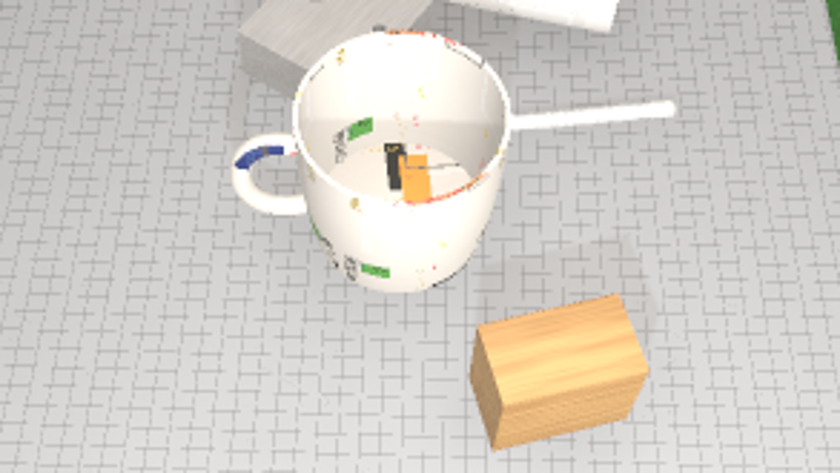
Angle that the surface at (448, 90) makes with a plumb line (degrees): 2 degrees
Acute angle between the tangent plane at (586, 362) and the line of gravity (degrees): 90 degrees
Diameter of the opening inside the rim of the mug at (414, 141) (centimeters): 9.1cm
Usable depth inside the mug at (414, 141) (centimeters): 7.7cm
